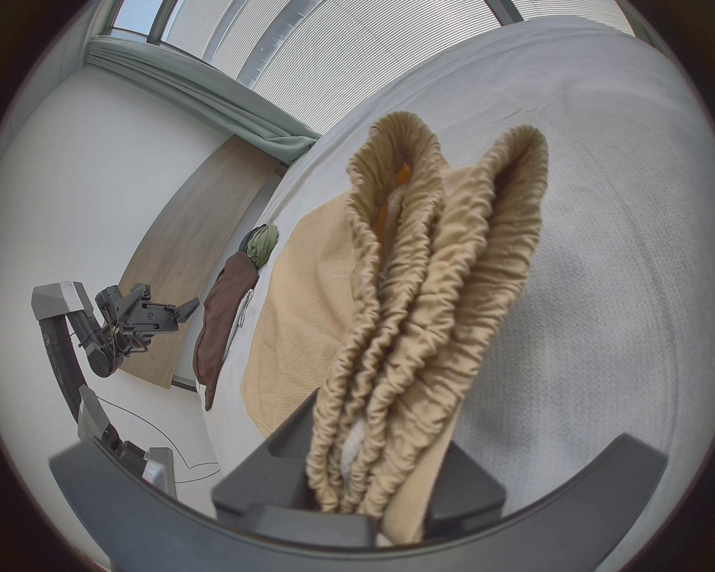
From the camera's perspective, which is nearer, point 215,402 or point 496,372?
point 496,372

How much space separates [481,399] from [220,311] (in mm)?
520

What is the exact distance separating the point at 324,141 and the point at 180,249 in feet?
2.790

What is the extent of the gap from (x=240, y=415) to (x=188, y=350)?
77.0 cm

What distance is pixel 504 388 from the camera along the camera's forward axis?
2.41 inches

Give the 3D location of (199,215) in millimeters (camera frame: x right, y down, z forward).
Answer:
(-812, -370, 787)

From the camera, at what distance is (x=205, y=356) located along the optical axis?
0.392m

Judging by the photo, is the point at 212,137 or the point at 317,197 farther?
the point at 212,137

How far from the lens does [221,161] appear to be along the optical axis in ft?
2.905

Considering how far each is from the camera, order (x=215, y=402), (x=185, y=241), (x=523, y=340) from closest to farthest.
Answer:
(x=523, y=340)
(x=215, y=402)
(x=185, y=241)

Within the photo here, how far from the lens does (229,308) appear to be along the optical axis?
0.404 meters

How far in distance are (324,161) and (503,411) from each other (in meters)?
0.591

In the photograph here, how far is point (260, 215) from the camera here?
3.392ft

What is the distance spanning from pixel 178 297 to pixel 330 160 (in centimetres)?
86.0

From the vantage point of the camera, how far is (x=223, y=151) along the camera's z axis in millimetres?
898

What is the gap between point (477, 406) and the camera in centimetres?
6.6

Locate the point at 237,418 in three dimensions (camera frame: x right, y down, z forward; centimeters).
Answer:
(-17.4, 19.1, 22.0)

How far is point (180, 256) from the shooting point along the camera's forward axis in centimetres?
70.8

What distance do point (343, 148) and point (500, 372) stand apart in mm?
516

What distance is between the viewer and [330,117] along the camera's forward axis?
3.067ft

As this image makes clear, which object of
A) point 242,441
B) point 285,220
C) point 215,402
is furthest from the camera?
point 285,220

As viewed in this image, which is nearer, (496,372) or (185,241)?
(496,372)

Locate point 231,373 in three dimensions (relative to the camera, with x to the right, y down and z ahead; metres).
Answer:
(-0.234, 0.161, 0.304)
